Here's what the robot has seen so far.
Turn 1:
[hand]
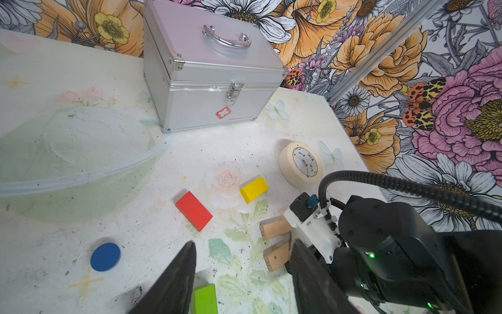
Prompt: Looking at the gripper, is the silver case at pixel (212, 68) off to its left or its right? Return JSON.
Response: {"estimate": "left"}

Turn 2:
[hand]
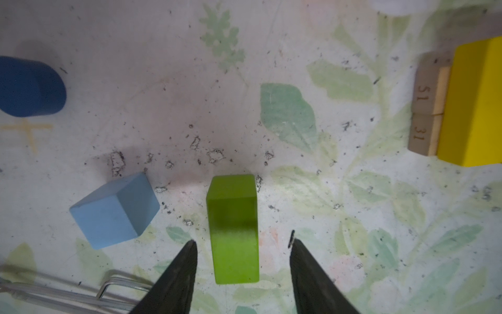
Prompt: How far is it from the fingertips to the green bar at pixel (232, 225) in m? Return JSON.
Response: {"estimate_m": 0.017}

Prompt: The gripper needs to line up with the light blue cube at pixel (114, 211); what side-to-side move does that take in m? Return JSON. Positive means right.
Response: {"right_m": -0.074}

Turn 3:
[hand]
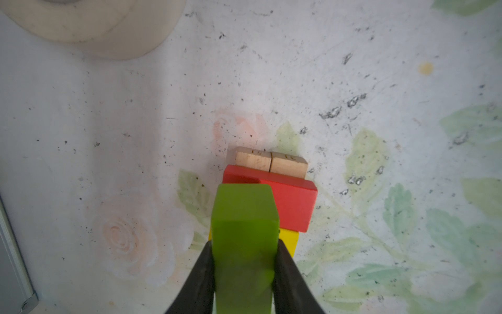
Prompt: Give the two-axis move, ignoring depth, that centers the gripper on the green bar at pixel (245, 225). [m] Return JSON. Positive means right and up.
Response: {"right_m": 0.001, "up_m": 0.029}

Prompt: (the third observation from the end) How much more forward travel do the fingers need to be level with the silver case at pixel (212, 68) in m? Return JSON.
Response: {"estimate_m": 0.246}

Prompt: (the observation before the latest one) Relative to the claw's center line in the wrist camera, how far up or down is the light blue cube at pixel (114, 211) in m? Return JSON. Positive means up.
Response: {"up_m": 0.014}

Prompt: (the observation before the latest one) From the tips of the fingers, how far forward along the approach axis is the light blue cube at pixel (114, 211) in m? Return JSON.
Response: {"estimate_m": 0.016}

